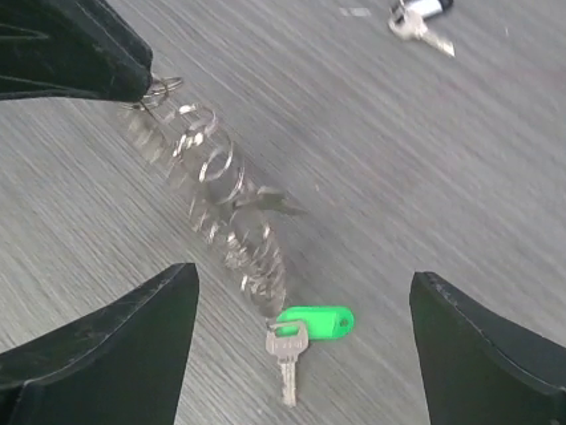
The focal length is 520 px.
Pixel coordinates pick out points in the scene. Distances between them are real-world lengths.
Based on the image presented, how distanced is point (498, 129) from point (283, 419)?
235 mm

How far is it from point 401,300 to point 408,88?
152 millimetres

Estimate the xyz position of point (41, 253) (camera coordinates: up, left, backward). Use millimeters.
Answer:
(-27, 161, -355)

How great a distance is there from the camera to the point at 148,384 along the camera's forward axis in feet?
0.364

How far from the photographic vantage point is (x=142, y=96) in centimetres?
18.3

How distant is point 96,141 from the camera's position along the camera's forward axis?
380 millimetres

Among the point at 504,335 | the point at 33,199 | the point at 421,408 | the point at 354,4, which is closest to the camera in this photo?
the point at 504,335

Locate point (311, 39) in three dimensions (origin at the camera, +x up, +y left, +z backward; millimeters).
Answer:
(129, -22, -388)

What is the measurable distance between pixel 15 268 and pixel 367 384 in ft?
0.794

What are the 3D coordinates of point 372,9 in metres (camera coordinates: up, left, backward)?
(0.153, -0.068, -0.391)

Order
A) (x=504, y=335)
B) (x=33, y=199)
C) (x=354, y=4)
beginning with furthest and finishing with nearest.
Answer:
(x=354, y=4) → (x=33, y=199) → (x=504, y=335)

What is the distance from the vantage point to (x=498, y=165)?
34.0 cm

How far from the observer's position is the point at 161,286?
4.92 inches

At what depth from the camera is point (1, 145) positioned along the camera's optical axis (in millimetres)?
387

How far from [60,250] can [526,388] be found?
0.338m

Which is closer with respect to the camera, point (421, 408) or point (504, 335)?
point (504, 335)

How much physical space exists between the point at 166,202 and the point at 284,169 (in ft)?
0.273

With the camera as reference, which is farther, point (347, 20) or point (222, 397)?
point (347, 20)

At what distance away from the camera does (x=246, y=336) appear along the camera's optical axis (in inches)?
12.66

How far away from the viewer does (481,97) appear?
357 mm

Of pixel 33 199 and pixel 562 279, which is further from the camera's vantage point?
pixel 33 199

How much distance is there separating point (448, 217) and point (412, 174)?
3.7 centimetres

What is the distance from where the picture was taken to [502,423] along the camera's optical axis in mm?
79
